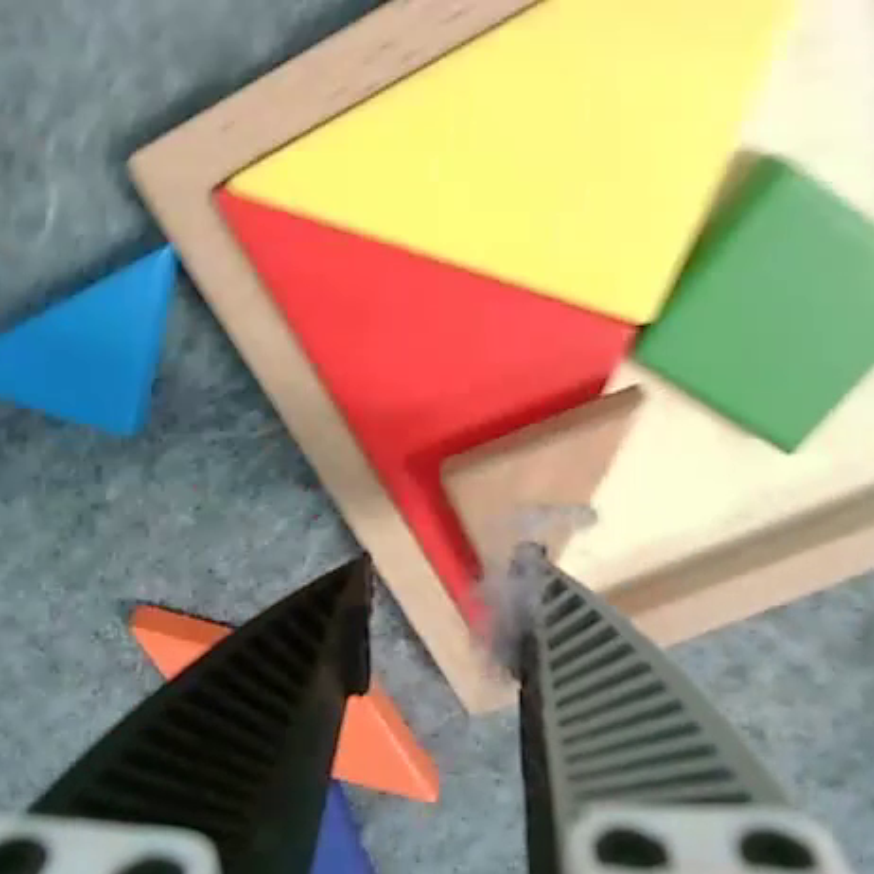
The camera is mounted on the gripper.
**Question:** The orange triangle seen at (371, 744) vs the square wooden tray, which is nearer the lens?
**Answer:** the square wooden tray

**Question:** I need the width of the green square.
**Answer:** 3.4 centimetres

